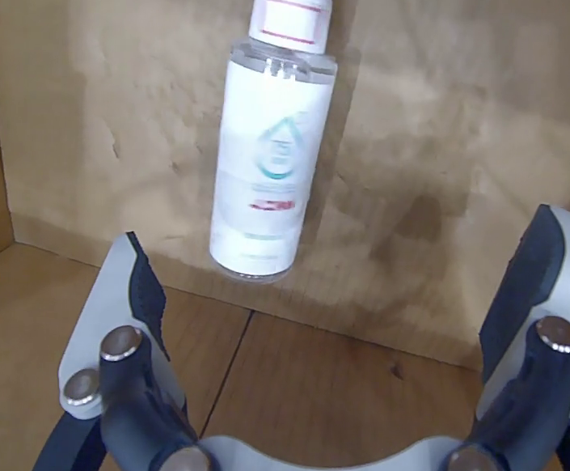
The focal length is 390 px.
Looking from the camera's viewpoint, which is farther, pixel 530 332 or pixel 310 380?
pixel 310 380

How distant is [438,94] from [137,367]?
13.8cm

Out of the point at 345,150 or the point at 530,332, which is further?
the point at 345,150

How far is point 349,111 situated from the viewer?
0.162 m

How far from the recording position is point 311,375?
211 mm

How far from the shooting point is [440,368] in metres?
0.228

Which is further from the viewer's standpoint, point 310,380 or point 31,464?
point 310,380

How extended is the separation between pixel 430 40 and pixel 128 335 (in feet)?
0.454

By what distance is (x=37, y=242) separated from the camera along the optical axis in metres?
0.235

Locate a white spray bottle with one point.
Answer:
[272,148]

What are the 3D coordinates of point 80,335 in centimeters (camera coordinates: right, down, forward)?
(-4.6, 2.3, 9.8)

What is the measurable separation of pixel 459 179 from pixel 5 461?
0.202m

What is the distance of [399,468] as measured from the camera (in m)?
0.059

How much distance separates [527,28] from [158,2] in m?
0.146

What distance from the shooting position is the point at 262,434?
183mm

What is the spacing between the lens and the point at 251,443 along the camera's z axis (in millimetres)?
179

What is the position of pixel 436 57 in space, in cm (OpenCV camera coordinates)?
(5.8, -6.9, 14.1)

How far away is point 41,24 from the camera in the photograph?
170mm
